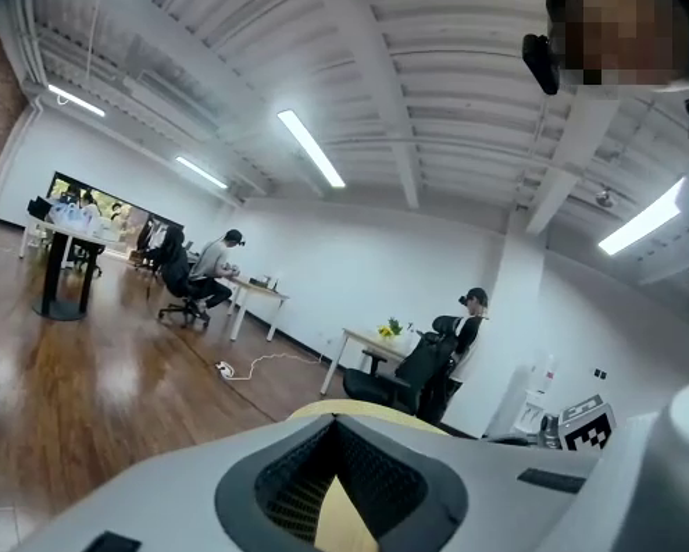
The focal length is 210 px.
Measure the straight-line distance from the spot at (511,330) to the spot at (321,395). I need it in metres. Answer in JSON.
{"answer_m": 2.33}
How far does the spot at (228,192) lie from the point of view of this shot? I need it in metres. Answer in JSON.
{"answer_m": 5.01}
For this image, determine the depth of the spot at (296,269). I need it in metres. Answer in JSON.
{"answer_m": 3.89}
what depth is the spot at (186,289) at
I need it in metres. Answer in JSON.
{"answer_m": 2.15}
